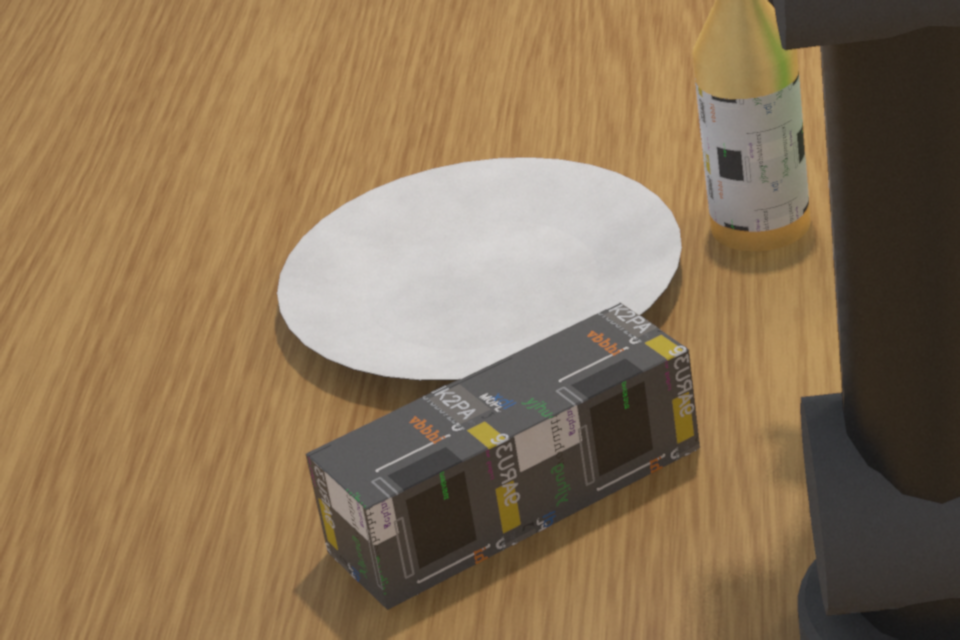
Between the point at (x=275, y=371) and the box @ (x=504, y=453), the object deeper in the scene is the point at (x=275, y=371).
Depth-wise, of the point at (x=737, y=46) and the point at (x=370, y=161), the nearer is the point at (x=737, y=46).
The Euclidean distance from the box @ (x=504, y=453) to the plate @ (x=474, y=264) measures 1.0 feet.
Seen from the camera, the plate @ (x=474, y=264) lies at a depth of 5.2 feet.
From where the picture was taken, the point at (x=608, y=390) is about 4.4 feet away.
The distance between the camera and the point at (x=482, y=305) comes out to 5.1 feet.
